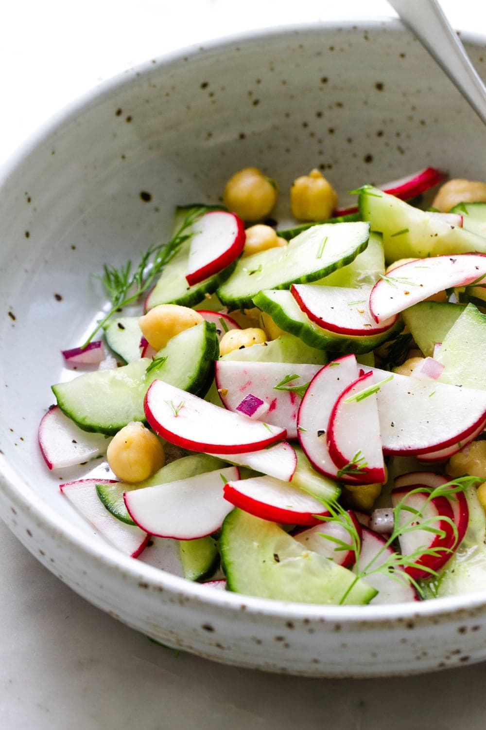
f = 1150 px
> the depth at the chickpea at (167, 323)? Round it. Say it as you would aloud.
nine inches
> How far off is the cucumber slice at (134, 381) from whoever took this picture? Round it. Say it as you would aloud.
nine inches
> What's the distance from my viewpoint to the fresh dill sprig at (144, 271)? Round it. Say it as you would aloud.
eleven inches
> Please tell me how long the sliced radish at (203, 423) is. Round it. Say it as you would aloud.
one inch
